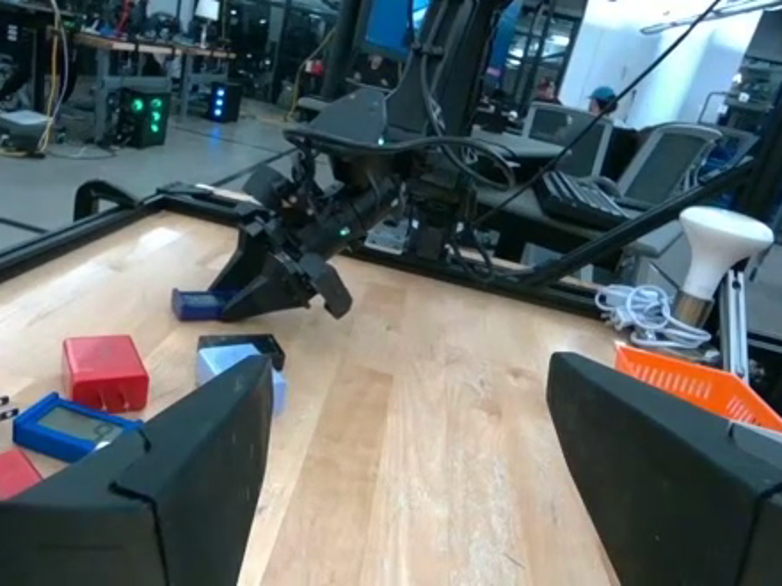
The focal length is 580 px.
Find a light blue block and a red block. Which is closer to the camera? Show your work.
Light blue block: at (210, 356), depth ≈ 40.8 cm
Red block: at (103, 366), depth ≈ 37.0 cm
Comparison: 37.0 < 40.8
Closer: red block
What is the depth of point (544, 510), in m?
0.37
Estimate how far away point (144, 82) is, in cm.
415.5
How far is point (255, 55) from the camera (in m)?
4.84
